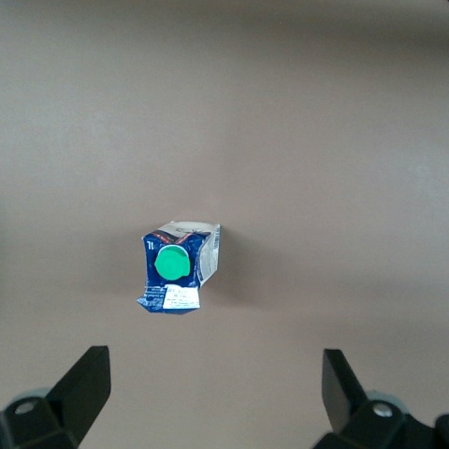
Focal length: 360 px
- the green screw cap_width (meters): 0.034
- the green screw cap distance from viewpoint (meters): 0.346
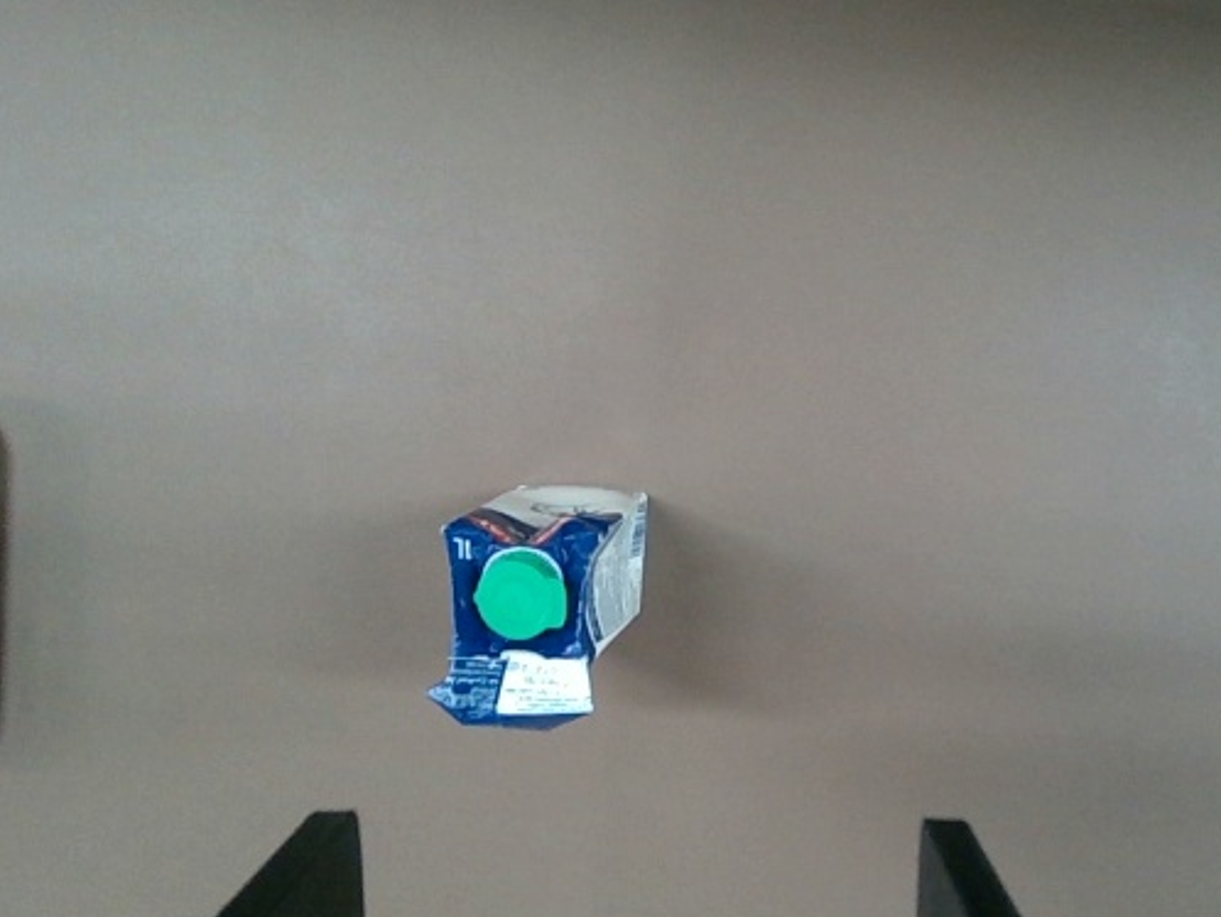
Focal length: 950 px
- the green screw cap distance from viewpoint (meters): 0.345
